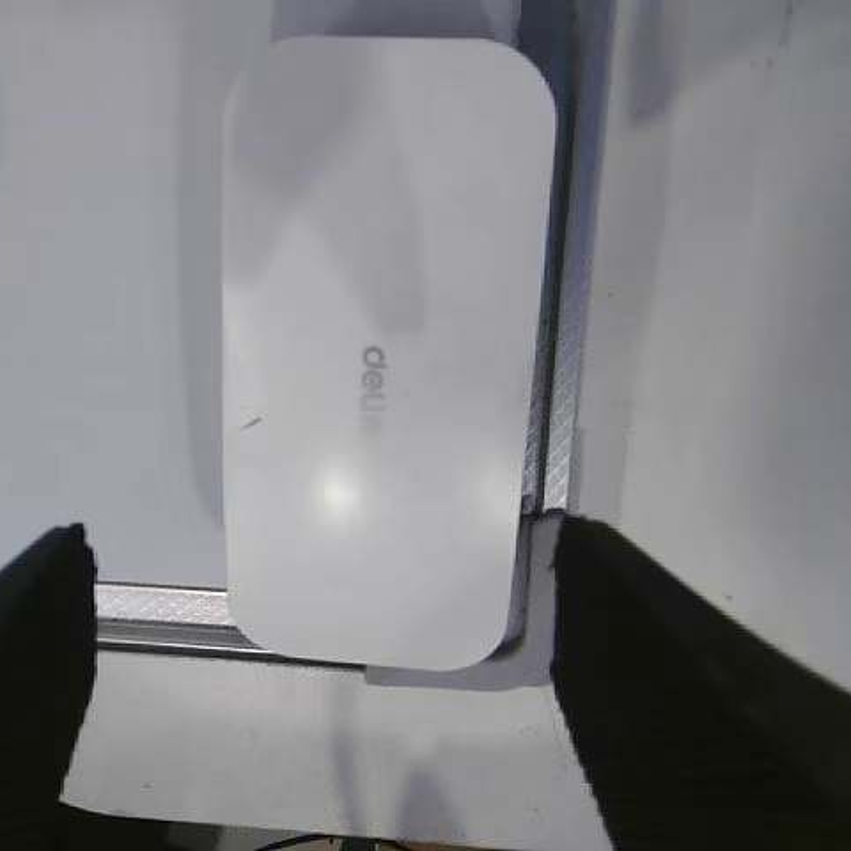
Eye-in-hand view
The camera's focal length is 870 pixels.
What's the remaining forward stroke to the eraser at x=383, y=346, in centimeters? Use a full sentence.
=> Ignoring sideways offset, the eraser at x=383, y=346 is ahead of the fingertips along the gripper's pointing direction by 5.9 cm.
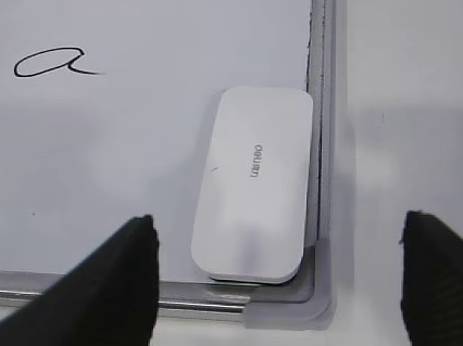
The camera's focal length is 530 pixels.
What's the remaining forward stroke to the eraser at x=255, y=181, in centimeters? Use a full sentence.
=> Ignoring sideways offset, the eraser at x=255, y=181 is ahead of the fingertips along the gripper's pointing direction by 17.2 cm.
